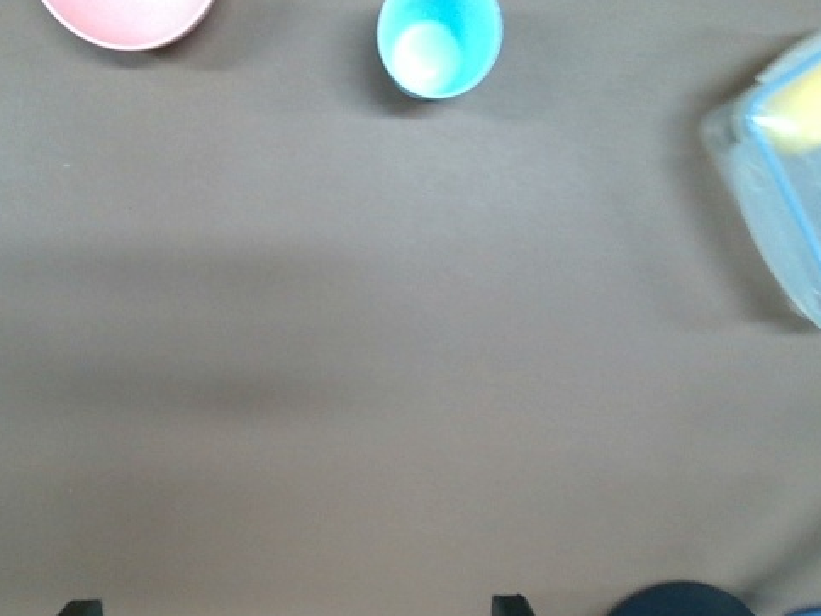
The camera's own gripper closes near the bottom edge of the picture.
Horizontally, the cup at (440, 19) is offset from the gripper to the right.
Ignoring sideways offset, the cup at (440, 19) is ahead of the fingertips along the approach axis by 13 inches.
